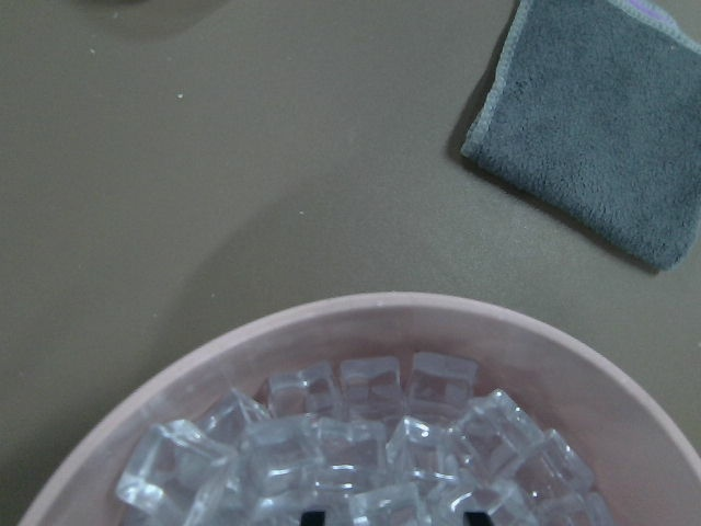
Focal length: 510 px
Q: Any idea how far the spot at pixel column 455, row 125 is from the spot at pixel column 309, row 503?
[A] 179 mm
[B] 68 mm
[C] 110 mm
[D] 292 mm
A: A
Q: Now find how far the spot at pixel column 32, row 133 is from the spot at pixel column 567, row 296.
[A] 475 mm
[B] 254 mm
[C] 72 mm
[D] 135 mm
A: B
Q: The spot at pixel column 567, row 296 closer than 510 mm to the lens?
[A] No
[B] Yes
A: B
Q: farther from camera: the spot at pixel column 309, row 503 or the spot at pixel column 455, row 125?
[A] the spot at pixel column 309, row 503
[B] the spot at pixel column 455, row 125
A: B
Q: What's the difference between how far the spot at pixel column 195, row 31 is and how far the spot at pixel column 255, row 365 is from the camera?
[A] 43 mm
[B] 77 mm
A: B
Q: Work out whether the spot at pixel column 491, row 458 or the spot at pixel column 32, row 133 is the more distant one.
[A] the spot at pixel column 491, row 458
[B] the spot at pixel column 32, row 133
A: B
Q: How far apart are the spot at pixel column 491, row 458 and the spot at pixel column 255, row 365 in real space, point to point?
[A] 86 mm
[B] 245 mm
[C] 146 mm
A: A
